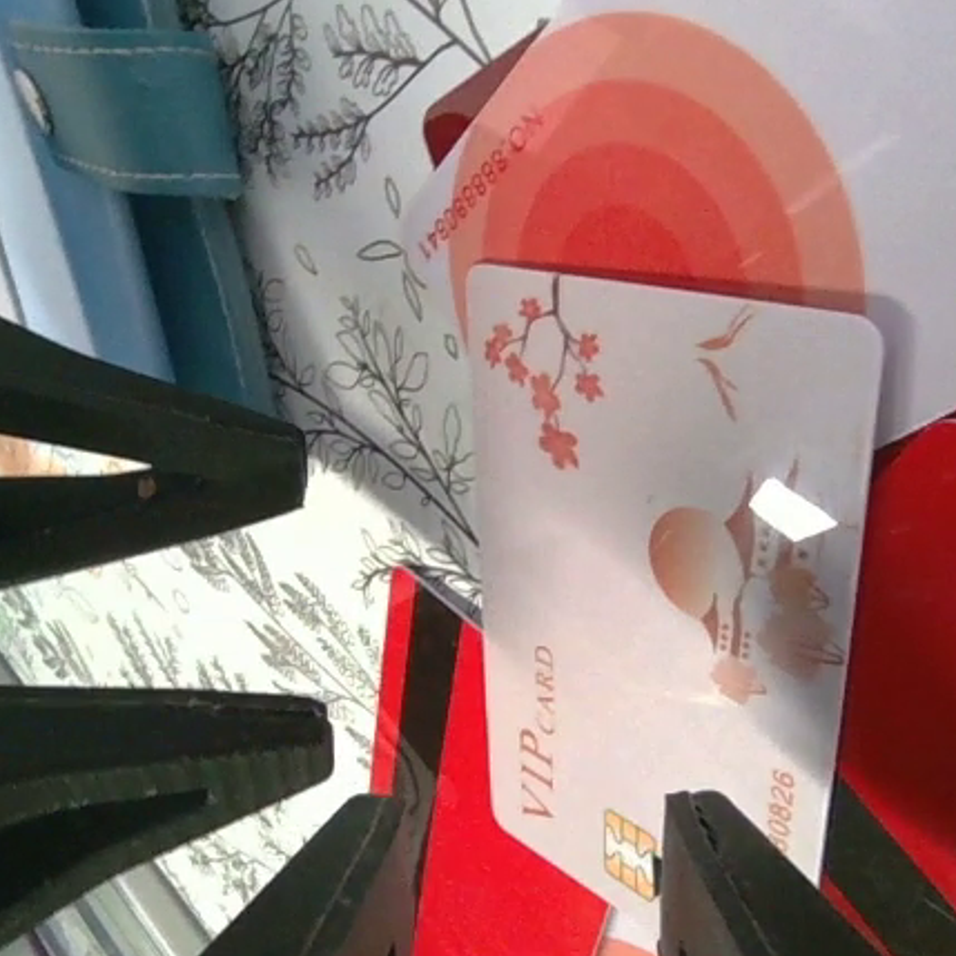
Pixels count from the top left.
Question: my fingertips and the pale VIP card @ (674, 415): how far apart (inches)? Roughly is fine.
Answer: 2 inches

